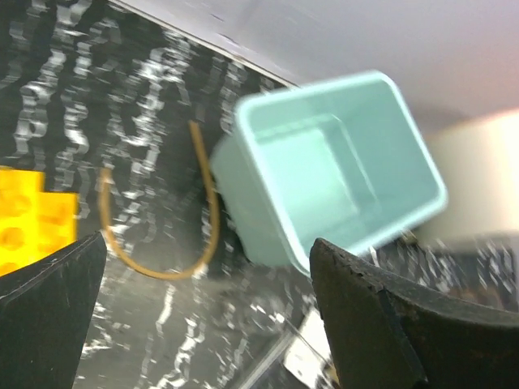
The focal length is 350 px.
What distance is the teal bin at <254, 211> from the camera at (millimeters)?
431
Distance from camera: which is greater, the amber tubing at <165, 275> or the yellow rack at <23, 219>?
amber tubing
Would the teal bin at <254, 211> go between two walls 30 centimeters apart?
yes
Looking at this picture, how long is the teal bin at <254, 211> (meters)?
0.30
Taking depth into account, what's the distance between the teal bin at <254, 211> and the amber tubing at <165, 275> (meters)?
0.14
